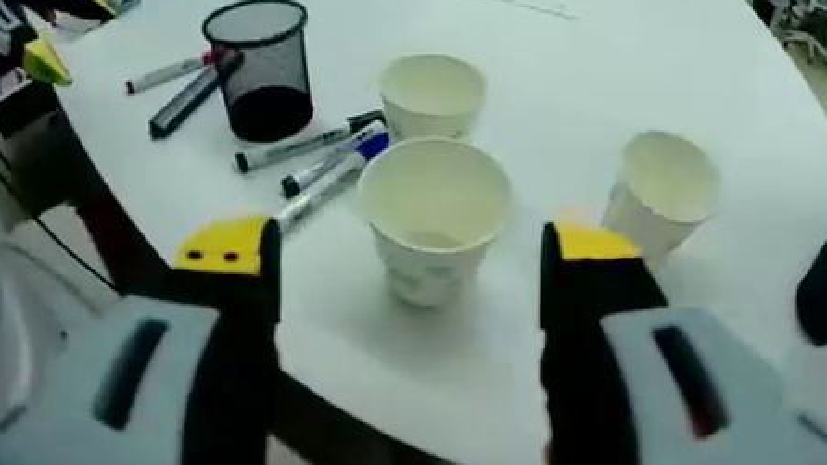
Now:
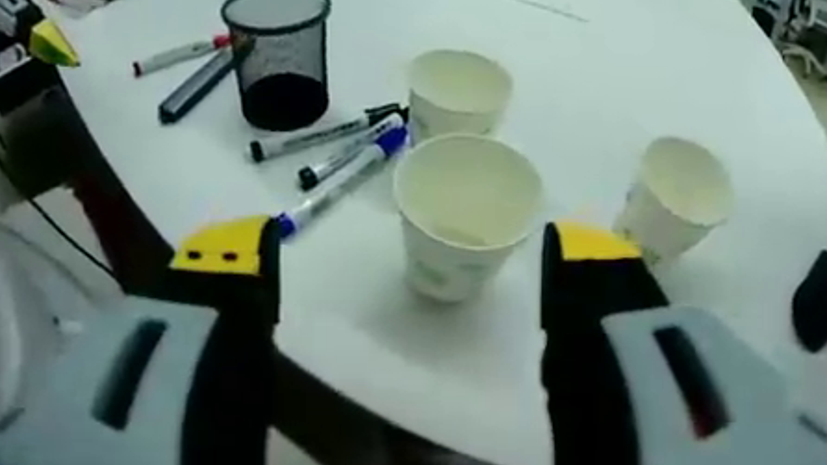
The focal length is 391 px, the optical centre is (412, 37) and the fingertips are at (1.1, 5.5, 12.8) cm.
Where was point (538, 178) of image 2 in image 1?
[507, 179]
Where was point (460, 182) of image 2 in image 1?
[432, 186]
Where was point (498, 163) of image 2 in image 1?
[467, 165]
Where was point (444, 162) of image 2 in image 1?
[411, 166]
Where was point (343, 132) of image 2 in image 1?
[325, 141]
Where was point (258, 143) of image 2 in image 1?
[243, 154]
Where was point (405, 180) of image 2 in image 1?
[370, 187]
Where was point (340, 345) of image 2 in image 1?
[327, 352]
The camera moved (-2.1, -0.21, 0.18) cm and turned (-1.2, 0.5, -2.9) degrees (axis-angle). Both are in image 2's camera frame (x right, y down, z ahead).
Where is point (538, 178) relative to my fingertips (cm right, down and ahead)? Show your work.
Match in image 1: (507, 179)
Lens distortion: too large to triangulate
Estimated depth ≈ 18.0 cm
Right of the camera ≈ 6.3 cm
Down from the camera ≈ 7.1 cm
From the fingertips = (right, down, depth) - fingertips = (6.3, 7.1, 18.0) - (1.1, 5.5, 12.8) = (5.2, 1.6, 5.2) cm
Is that point where the fingertips would close? no
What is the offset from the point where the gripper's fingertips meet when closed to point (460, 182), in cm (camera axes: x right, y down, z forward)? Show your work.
Match in image 1: (432, 186)
Lens distortion: small
With the camera's turn undone = (432, 186) rotated by (1.2, -0.5, 2.9) degrees = (421, 177)
Shift in x = 421 - 460 = -39 px
Pixels from centre = 421 - 412 = 9 px
Depth = (focal length * move right - pixels from centre * move ahead) / shift = (391 * (-2.1) - 9 * 0.18) / (-39) = (-821.1 - 1.62) / (-39) = -822.72 / (-39) = 21.1 cm
Right of the camera ≈ 2.7 cm
Down from the camera ≈ 8.3 cm
From the fingertips = (right, down, depth) - fingertips = (2.7, 8.3, 21.1) - (1.1, 5.5, 12.8) = (1.6, 2.8, 8.3) cm
Is that point where the fingertips would close? no
